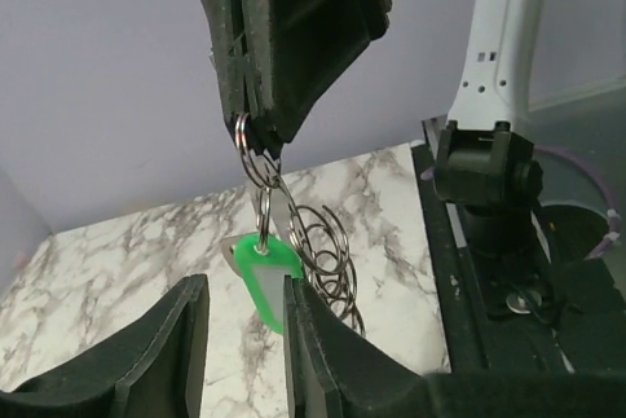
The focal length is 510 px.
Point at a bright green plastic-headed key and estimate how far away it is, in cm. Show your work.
Pixel: (261, 271)
Endpoints: (249, 291), (300, 268)
Size in the image = √((300 − 249)² + (291 − 268)²) = 56 px
Actual size ≈ 1.9 cm
Depth = focal length × actual size / size in the image = 510 × 1.9 / 56 = 17.3 cm
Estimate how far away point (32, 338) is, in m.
0.74
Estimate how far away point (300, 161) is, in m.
0.86
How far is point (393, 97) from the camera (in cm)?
77.4
